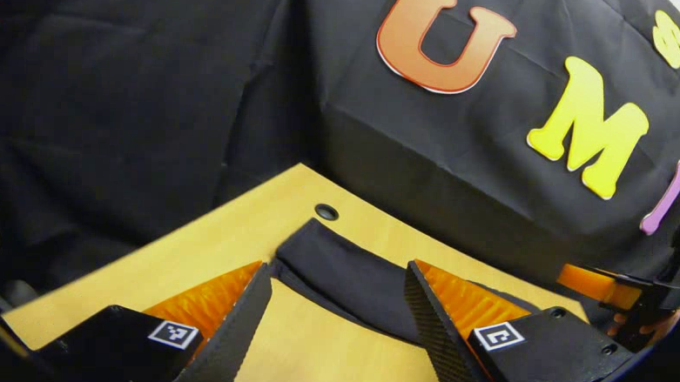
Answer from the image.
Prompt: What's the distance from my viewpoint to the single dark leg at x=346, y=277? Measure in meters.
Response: About 0.403 meters from the camera.

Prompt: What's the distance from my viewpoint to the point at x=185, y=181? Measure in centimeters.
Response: 69.2 centimeters or so.

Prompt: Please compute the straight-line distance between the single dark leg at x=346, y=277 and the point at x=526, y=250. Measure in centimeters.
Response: ~51.7 centimeters

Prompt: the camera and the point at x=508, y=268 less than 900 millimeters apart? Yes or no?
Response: yes

